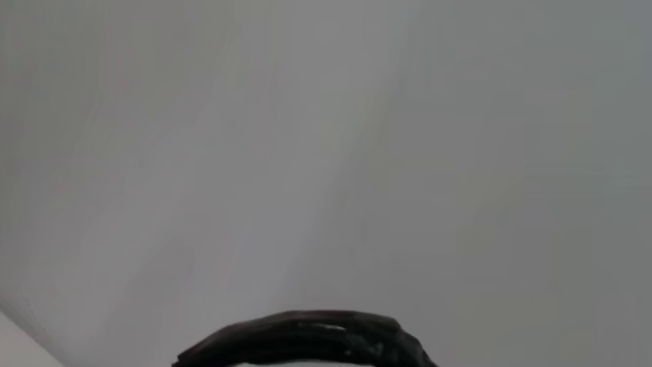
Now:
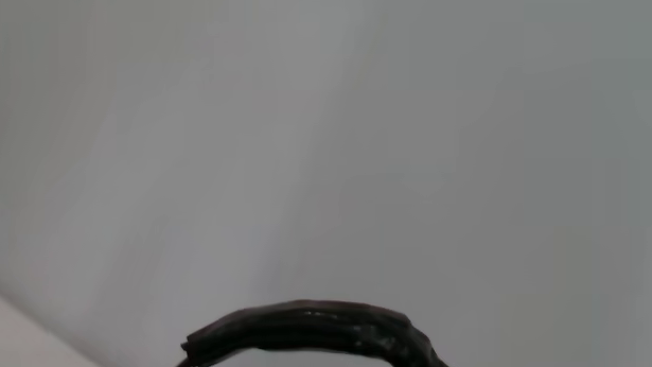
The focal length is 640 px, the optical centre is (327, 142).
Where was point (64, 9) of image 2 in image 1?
[116, 42]
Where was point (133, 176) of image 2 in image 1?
[161, 209]
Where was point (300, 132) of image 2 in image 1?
[330, 184]
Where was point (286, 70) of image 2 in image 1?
[323, 123]
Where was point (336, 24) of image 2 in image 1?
[376, 85]
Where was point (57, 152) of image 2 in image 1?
[91, 178]
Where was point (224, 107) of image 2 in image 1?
[258, 152]
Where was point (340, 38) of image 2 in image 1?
[379, 99]
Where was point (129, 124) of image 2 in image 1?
[164, 159]
